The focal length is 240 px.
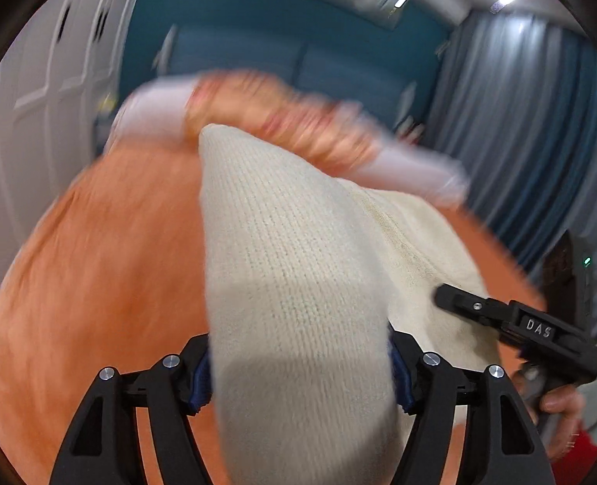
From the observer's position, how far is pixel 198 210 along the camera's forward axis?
48.1cm

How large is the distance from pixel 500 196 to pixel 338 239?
5.572 feet

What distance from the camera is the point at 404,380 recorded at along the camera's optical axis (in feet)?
0.229

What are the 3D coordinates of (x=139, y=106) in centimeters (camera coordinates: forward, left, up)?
(61.5, 57.1, 49.5)

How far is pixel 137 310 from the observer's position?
26.7 centimetres

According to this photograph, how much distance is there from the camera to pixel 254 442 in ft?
0.195

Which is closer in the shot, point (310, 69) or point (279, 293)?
point (279, 293)

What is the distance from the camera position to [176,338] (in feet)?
0.858

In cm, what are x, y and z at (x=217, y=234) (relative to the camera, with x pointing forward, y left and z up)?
(10.6, 3.7, 0.4)

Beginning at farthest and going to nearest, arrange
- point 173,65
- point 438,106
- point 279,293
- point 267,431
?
point 438,106
point 173,65
point 279,293
point 267,431

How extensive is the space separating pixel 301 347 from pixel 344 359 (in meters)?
0.015

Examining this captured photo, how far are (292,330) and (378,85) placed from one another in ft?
6.260

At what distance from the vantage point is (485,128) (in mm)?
1176

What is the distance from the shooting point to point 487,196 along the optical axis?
1243mm

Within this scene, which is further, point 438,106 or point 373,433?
point 438,106

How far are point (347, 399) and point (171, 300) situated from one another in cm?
30.9

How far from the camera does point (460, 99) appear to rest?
4.372 feet

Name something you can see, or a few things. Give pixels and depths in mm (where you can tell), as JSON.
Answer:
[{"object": "orange bedspread", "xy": [87, 281]}, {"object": "teal wall", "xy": [255, 9]}, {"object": "cream knit garment", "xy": [293, 286], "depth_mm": 87}]
